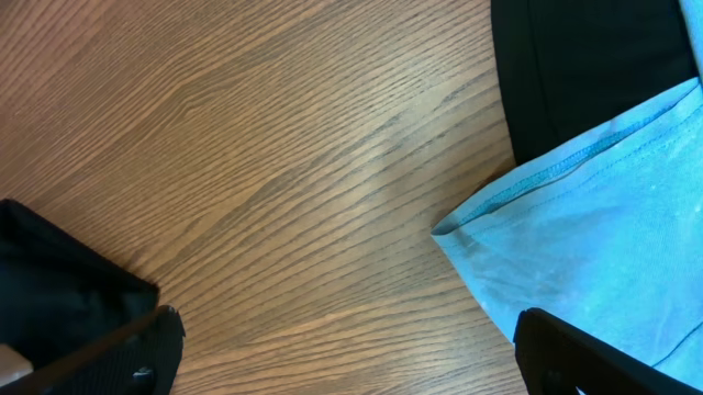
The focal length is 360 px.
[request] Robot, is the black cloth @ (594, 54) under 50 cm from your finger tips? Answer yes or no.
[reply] yes
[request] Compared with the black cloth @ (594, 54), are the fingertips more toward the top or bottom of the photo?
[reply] bottom
